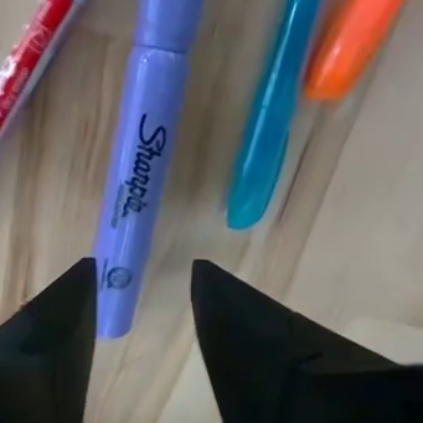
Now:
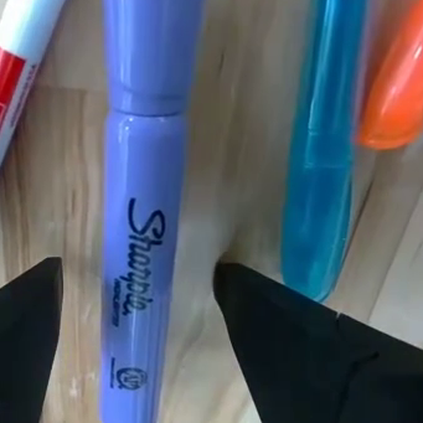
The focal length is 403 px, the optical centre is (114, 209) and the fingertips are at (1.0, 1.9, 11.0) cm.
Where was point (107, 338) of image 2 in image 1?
[104, 237]
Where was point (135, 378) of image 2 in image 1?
[122, 278]
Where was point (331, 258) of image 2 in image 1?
[267, 189]
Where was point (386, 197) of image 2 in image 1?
[319, 147]
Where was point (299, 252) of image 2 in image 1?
[245, 180]
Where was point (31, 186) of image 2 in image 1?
[52, 114]
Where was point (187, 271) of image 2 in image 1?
[169, 199]
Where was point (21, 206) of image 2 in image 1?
[41, 130]
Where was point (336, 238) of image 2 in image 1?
[273, 172]
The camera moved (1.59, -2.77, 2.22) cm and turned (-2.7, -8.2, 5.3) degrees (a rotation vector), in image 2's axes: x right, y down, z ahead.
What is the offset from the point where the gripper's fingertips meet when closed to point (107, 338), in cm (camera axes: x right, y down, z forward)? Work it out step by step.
Same point in image 1: (104, 237)
Lens distortion: small
With the camera's turn undone = (104, 237) rotated by (2.7, 8.2, -5.3) degrees = (164, 216)
Disparity in y = 216 - 338 = -122 px
Pixels from centre = 216 - 209 = 7 px
Depth = (focal length * move down - pixels from centre * move ahead) / disparity = (403 * (-2.77) - 7 * 2.22) / (-122) = (-1116.31 - 15.54) / (-122) = -1131.85 / (-122) = 9.3 cm
Right of the camera = (x - centre x) * depth / focal length = (107 - 114) * 9.3 / 403 = -0.2 cm
Down from the camera = (y - centre y) * depth / focal length = (338 - 209) * 9.3 / 403 = 3.0 cm
From the fingertips = (right, down, depth) - fingertips = (-0.2, 3.0, 9.3) - (1.0, 1.9, 11.0) = (-1.2, 1.1, -1.7) cm
Would the fingertips close on that exact spot? yes
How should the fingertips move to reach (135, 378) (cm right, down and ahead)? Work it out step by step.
Same point in image 1: (122, 278)
Lens distortion: small
With the camera's turn undone = (122, 278) rotated by (2.7, 8.2, -5.3) degrees = (185, 256)
Disparity in y = 256 - 378 = -122 px
Pixels from centre = 256 - 209 = 47 px
Depth = (focal length * move down - pixels from centre * move ahead) / disparity = (403 * (-2.77) - 47 * 2.22) / (-122) = (-1116.31 - 104.34) / (-122) = -1220.65 / (-122) = 10.0 cm
Right of the camera = (x - centre x) * depth / focal length = (135 - 114) * 10.0 / 403 = 0.5 cm
Down from the camera = (y - centre y) * depth / focal length = (378 - 209) * 10.0 / 403 = 4.2 cm
From the fingertips = (right, down, depth) - fingertips = (0.5, 4.2, 10.0) - (1.0, 1.9, 11.0) = (-0.5, 2.3, -1.0) cm
Would the fingertips close on that exact spot? no
